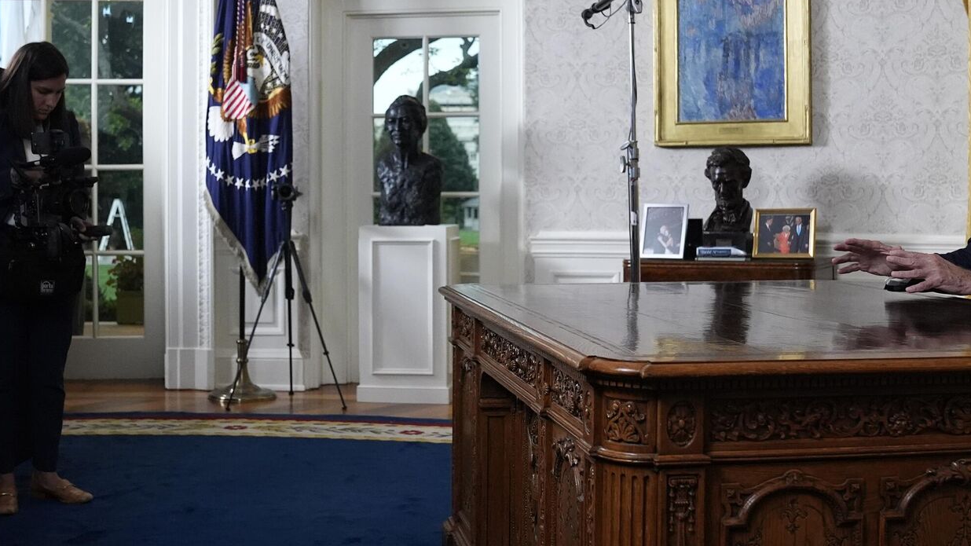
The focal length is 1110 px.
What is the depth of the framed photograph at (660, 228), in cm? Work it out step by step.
Opposite edges: (663, 203), (663, 259)
Physical span ≈ 24.7 cm
Span in the image = 259 − 203 = 56 px
Distance = focal length × physical span / span in the image = 1110 × 24.7 / 56 = 489.6 cm
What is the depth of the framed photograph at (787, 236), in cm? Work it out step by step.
Opposite edges: (752, 233), (815, 233)
Physical span ≈ 27.4 cm
Span in the image = 815 − 752 = 63 px
Distance = focal length × physical span / span in the image = 1110 × 27.4 / 63 = 482.8 cm
